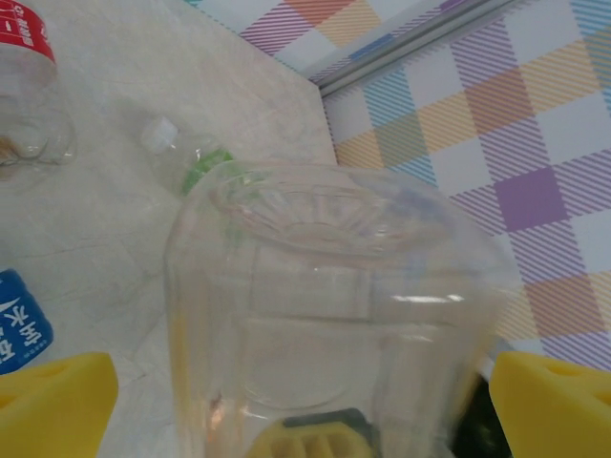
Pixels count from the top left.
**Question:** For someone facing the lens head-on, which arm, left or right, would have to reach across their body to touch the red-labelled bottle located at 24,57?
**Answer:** left

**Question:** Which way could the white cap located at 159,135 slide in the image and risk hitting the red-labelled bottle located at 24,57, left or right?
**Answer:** left

